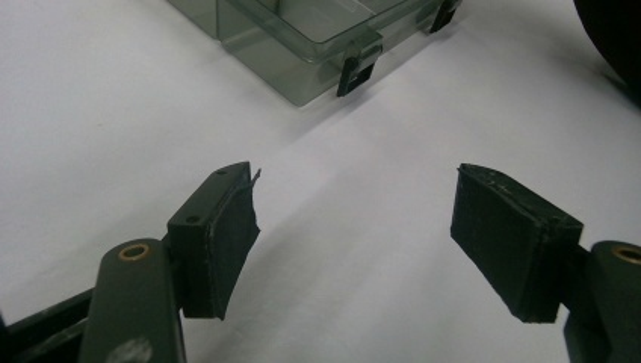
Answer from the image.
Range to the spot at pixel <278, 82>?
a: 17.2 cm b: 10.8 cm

a

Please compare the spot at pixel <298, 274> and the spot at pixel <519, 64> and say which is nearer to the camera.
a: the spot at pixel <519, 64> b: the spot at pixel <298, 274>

b

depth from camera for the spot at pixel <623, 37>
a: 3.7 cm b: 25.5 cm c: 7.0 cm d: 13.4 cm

b

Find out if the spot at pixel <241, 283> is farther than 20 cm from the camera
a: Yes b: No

b

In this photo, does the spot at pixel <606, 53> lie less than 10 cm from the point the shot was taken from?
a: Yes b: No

b

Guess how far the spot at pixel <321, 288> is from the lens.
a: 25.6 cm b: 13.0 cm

b

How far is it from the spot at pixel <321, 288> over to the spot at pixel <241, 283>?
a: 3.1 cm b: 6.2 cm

a

